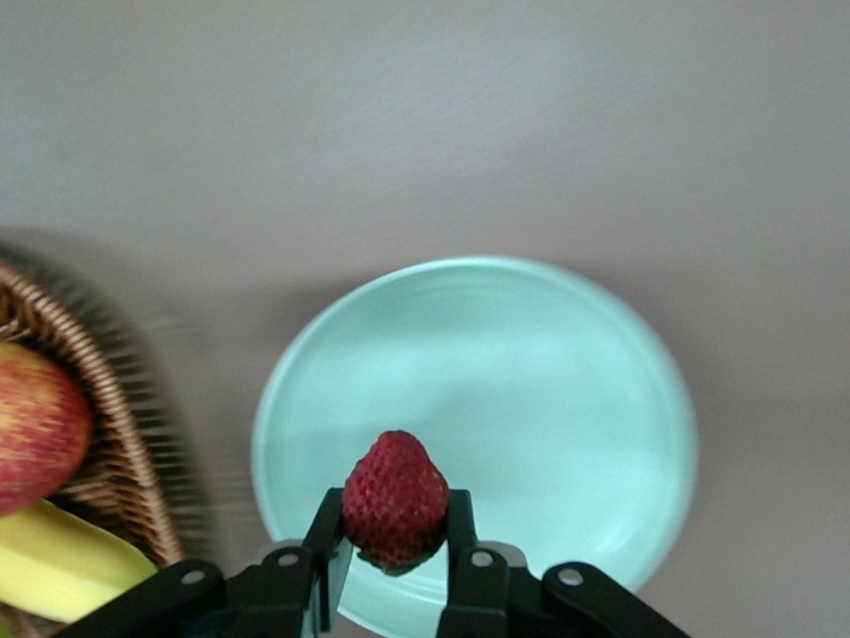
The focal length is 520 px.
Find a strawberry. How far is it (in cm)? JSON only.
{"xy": [395, 499], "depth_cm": 13.7}
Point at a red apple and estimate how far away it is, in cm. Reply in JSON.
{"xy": [33, 425], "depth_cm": 20.2}
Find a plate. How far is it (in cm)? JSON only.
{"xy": [531, 386], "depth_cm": 24.8}
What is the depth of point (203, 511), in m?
0.272
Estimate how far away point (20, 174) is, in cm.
23.6
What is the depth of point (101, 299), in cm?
24.7
